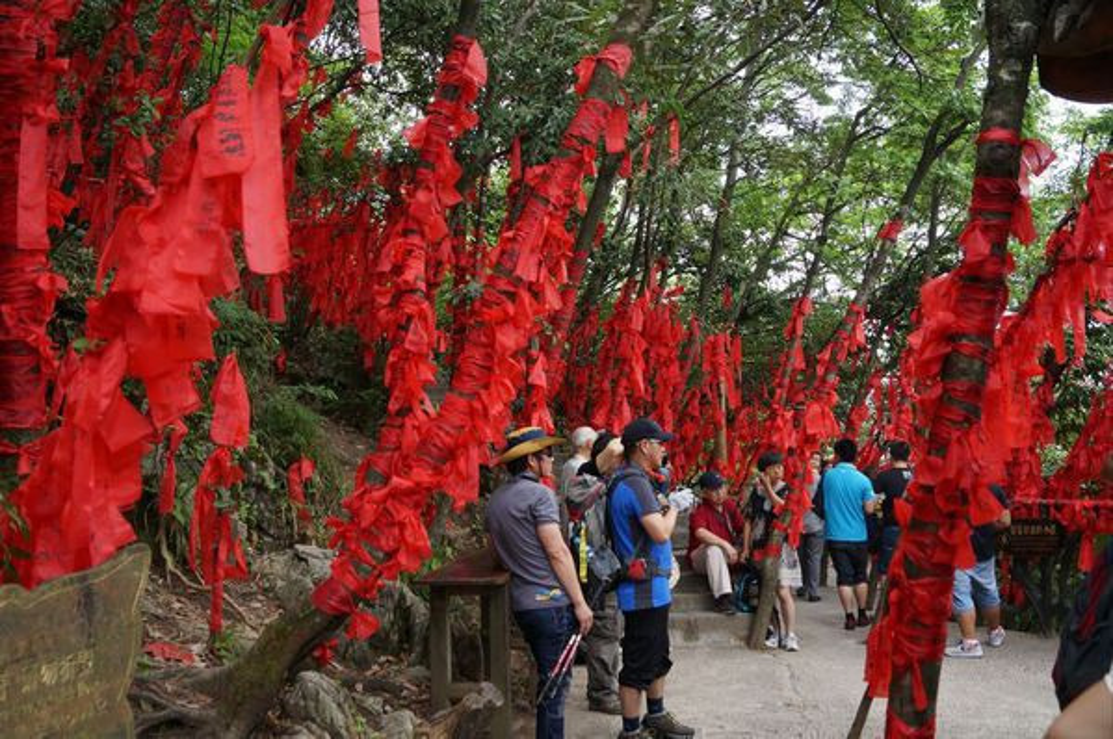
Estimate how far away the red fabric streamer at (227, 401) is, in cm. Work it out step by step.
Edge pixels: (233, 352), (229, 448)
Physical size ~ 33.1 cm
Size in pixels = sqrt((233 - 229)**2 + (448 - 352)**2) = 96 px
Focal length ~ 1050 px
Distance = focal length * physical size / size in pixels = 1050 * 33.1 / 96 = 362.0 cm
